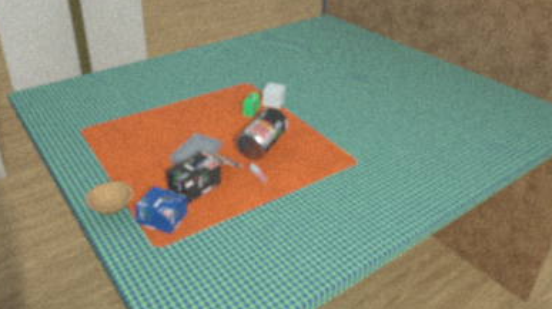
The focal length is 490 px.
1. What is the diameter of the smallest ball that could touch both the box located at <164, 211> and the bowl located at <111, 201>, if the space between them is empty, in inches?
0.9 in
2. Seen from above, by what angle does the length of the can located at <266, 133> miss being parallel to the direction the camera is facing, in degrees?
23°
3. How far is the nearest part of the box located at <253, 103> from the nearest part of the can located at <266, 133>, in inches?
2.3 in
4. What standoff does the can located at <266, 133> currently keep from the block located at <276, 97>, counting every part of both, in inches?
4.1 in
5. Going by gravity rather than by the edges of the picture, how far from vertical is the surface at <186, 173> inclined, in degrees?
89°
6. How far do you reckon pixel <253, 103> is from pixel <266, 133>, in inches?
6.6 in
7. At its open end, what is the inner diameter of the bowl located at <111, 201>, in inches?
2.8 in
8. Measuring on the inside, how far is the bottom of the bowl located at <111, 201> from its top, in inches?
0.9 in
